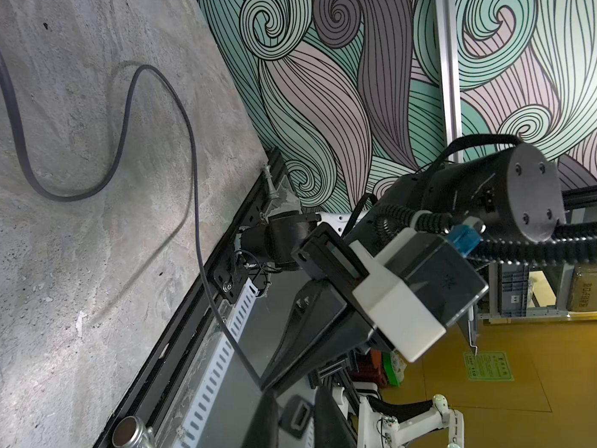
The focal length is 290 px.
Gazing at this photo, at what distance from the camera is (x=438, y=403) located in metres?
0.904

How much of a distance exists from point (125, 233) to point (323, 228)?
253 millimetres

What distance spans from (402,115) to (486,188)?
0.514 metres

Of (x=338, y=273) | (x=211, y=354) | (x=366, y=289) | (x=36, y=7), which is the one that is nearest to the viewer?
(x=366, y=289)

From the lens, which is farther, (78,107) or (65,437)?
(78,107)

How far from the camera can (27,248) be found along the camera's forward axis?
0.805ft

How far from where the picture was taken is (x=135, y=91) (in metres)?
0.375

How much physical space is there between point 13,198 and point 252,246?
0.295 metres

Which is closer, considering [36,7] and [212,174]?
[36,7]

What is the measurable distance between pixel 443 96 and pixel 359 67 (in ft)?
0.577

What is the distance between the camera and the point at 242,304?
488 mm

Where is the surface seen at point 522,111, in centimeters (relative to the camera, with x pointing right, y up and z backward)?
(44.7, 21.0, -58.3)

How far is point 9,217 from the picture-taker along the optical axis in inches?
9.42

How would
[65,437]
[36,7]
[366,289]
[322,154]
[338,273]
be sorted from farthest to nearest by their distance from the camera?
[322,154] > [36,7] > [65,437] > [338,273] > [366,289]

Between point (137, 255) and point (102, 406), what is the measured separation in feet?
0.484

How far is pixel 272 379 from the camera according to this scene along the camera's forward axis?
0.187 m

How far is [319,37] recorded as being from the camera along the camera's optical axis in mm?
589

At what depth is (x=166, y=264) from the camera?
0.372m

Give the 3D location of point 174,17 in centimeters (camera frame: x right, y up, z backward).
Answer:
(-19.8, 30.7, -46.6)

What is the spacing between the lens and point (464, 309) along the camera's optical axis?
11.7 cm

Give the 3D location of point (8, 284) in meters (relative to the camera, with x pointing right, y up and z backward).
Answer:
(-0.237, -0.046, -0.231)

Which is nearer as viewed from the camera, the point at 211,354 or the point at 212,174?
the point at 211,354

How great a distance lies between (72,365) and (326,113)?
2.005 feet
